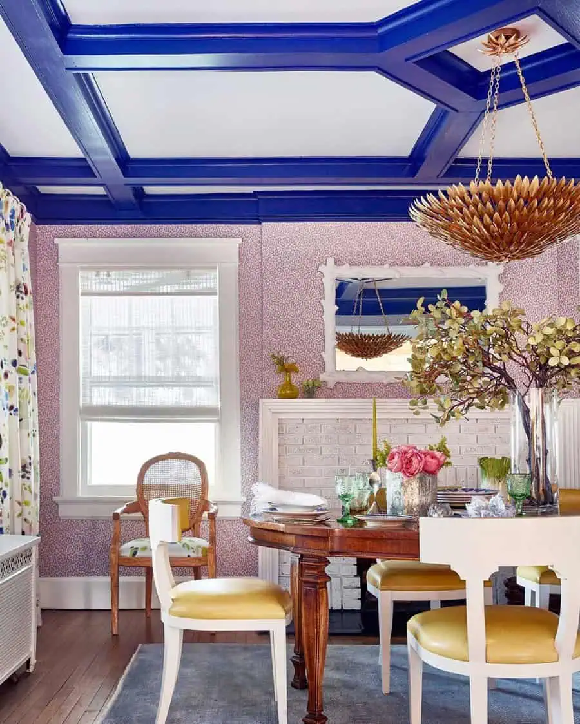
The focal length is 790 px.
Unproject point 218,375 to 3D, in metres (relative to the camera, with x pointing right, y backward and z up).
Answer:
(-0.47, -5.18, -0.09)

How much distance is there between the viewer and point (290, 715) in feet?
9.98

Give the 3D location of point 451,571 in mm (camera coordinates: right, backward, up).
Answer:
(690, -3377, -894)

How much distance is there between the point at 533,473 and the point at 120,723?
180cm

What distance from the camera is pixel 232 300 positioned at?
5203 mm

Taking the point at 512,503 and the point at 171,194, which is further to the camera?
the point at 171,194

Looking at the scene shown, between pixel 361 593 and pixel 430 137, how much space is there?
8.92 ft

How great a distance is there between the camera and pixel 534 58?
3.28 m

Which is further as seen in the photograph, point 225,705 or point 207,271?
point 207,271

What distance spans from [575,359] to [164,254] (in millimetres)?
3211

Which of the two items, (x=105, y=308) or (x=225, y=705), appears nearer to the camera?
(x=225, y=705)

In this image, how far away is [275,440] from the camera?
16.2ft

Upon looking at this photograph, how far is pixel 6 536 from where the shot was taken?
371 centimetres

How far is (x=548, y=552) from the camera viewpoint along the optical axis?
2.26m

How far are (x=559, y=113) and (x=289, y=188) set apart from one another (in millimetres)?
1808

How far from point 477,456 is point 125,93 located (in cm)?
300

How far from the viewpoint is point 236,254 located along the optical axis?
5.23m

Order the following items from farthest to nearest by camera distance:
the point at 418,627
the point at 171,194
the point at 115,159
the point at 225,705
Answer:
the point at 171,194 > the point at 115,159 > the point at 225,705 > the point at 418,627

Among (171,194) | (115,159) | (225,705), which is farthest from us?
(171,194)

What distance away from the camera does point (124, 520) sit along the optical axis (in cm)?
512

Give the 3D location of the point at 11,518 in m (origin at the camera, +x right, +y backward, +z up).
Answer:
(-1.53, -4.34, -0.86)

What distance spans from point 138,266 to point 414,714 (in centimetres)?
343

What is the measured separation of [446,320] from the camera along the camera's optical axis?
287 cm
